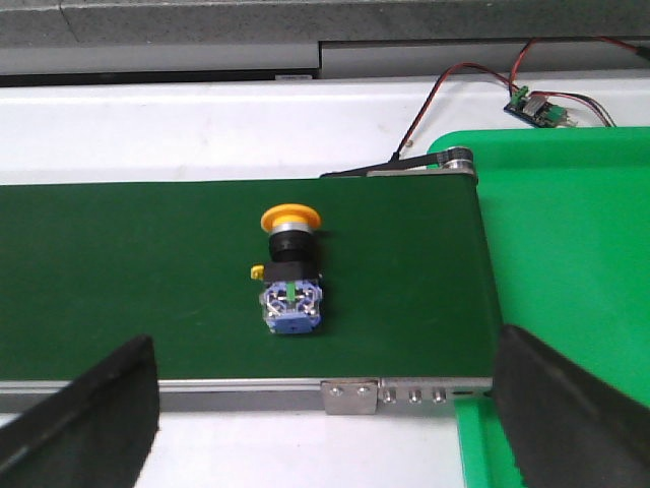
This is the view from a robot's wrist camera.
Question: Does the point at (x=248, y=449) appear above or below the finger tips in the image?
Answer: below

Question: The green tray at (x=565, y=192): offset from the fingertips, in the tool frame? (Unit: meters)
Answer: 0.199 meters to the right / 0.047 meters down / 0.312 meters forward

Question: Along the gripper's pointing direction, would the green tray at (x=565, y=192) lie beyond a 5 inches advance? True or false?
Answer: true

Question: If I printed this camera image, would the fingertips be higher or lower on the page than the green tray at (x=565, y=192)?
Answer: lower

